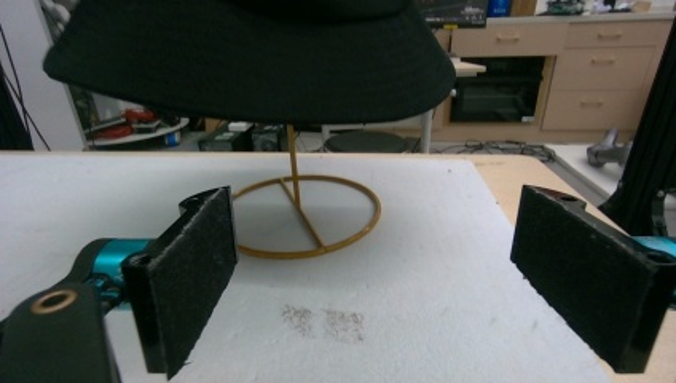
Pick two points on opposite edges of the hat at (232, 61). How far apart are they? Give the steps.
Real span ≈ 26.1 cm
Opposite edges: (45, 61), (448, 61)
Span in pixels = 448 - 45 = 403 px
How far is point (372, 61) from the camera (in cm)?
20.3
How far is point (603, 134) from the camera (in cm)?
243.8
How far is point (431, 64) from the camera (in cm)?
24.4
